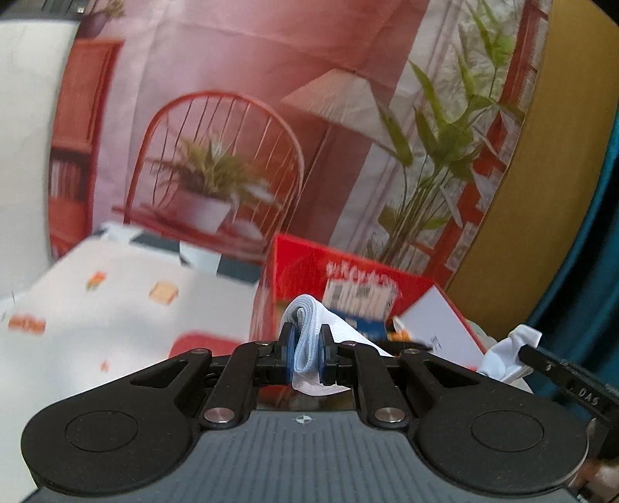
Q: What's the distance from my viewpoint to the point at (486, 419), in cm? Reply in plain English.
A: The camera is 5.0 centimetres from the point at (486, 419).
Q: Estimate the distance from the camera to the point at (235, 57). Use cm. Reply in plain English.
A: Estimated at 49.3 centimetres.
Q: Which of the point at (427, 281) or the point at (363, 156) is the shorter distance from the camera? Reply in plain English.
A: The point at (427, 281), I think.
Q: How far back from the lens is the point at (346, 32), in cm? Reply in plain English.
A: Roughly 47.6 centimetres.
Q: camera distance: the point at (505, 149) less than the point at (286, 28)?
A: No
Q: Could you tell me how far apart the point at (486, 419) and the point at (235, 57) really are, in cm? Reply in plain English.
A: They're about 67.3 centimetres apart.
